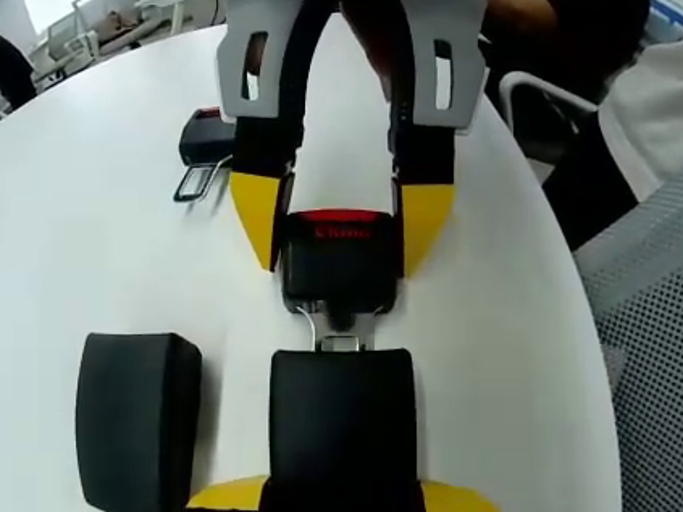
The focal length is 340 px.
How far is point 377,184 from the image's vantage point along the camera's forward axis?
204 millimetres

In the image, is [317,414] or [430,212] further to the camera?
[430,212]

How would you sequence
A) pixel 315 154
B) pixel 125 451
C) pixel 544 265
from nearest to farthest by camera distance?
pixel 125 451
pixel 544 265
pixel 315 154

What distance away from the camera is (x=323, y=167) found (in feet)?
0.698

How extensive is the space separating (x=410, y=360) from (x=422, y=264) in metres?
0.073

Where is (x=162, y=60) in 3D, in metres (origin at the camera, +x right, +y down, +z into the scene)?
(-0.237, -0.281, 0.368)

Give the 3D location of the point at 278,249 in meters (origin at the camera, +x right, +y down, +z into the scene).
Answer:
(-0.029, -0.003, 0.157)

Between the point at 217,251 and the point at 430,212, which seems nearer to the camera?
the point at 430,212

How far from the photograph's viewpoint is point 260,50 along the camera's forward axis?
116mm

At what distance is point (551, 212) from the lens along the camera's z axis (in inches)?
7.91

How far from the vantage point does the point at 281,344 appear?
145mm

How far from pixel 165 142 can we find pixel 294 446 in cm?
24.5

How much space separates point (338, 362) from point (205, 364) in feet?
0.229

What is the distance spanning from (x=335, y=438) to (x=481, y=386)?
0.078 metres

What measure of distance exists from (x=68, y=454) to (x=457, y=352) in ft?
0.659

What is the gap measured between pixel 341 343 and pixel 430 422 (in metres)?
0.051

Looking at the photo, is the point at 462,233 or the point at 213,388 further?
the point at 462,233

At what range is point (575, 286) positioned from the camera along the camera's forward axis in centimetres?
16.7

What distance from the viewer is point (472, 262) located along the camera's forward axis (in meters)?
0.173

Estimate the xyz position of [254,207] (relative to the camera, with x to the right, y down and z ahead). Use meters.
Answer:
(-0.036, -0.021, 0.138)

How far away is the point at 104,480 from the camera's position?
8.6 centimetres

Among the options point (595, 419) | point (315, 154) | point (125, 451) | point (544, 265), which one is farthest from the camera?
point (315, 154)

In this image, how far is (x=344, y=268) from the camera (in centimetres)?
14.0
